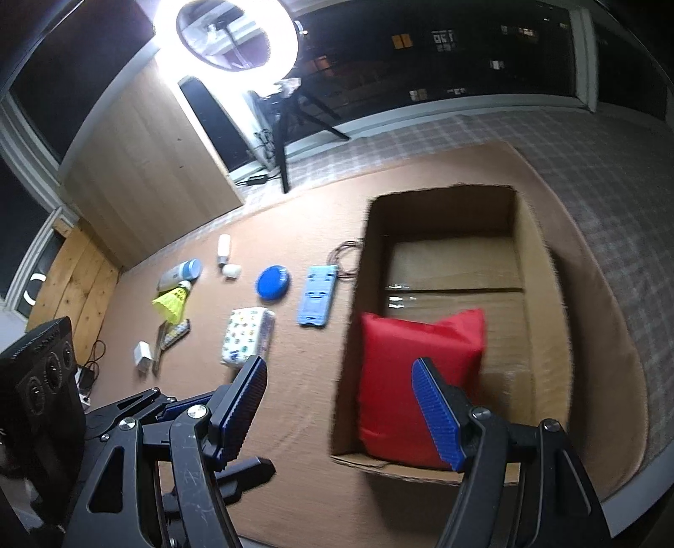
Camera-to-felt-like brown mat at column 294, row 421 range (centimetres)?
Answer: Maybe 23.4 cm.
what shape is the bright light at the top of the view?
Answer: a ring
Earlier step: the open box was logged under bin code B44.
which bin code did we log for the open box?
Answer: The open box was logged under bin code B44.
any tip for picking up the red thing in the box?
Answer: Grip a fold of it from above and lift slowly so it clears the box walls.
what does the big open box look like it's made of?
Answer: brown cardboard
